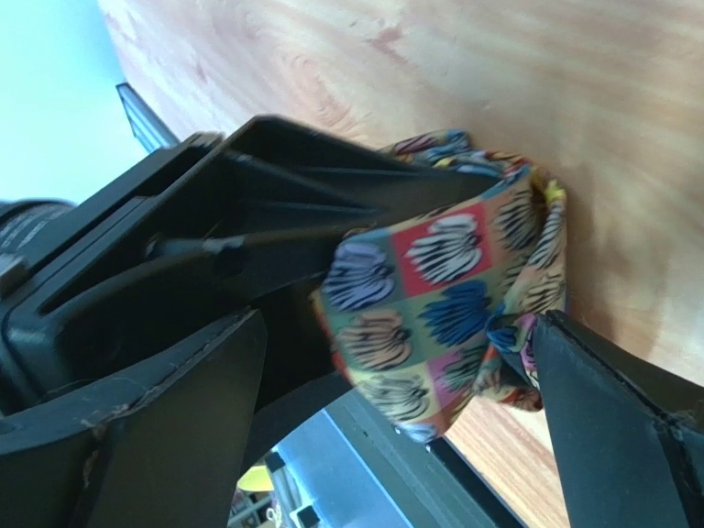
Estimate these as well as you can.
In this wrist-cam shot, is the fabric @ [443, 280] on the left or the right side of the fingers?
right
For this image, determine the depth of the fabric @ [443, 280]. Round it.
roughly 6 inches
